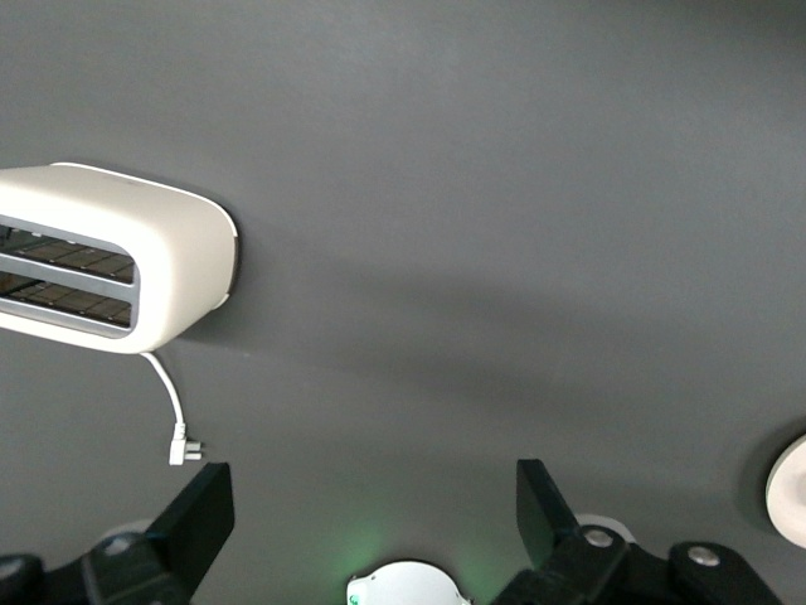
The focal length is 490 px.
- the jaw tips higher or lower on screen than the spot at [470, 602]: higher
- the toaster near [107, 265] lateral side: left
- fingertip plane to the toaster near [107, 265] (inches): 11.3
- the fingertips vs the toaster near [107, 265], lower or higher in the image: lower
